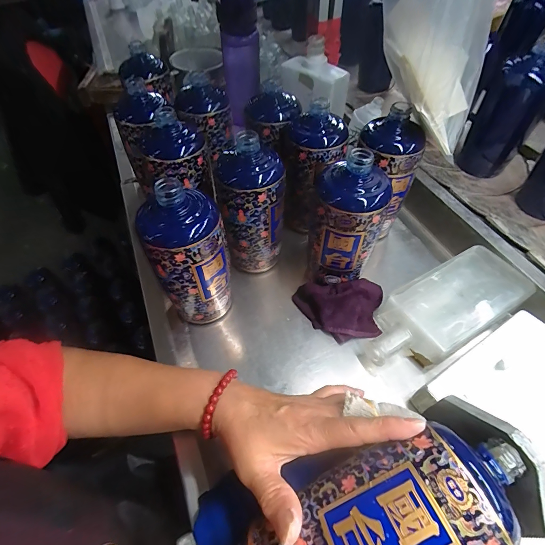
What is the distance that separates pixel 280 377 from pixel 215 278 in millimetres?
139

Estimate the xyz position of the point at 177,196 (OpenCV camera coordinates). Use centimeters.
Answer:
(-8.7, -6.9, 28.7)

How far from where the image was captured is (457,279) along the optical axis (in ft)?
1.29

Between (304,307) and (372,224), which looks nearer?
(372,224)

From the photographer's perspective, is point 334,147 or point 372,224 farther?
point 334,147

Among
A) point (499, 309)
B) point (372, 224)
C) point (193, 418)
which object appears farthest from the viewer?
point (499, 309)

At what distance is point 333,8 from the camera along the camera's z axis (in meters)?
0.48

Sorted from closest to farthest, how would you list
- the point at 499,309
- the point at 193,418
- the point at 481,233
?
the point at 193,418 < the point at 499,309 < the point at 481,233

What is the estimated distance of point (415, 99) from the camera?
1.154 feet

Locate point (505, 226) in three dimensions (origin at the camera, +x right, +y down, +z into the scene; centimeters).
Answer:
(34.8, -6.9, 47.0)

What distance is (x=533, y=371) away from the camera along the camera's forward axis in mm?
328

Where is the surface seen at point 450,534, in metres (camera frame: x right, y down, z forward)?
(0.099, 0.146, 0.176)

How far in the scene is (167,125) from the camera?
0.38 meters

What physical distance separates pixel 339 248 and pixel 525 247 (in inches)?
11.49

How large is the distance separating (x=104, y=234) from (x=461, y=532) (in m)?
1.31

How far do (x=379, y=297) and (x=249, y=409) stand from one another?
9.19 inches

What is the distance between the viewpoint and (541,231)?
469mm

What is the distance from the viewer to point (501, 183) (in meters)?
0.55

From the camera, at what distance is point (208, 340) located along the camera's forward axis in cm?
40.4

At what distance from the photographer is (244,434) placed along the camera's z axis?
24.3cm

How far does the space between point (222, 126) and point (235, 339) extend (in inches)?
12.34

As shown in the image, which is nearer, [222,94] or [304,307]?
[304,307]

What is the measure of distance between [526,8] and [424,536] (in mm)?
900
